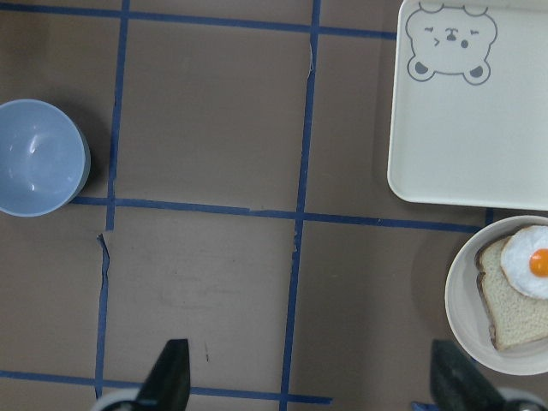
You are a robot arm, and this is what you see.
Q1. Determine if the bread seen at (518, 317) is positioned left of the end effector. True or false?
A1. false

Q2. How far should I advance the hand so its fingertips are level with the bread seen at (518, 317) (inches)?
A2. 13in

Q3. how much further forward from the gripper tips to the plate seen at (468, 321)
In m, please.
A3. 0.33m

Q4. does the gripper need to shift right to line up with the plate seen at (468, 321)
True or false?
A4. true

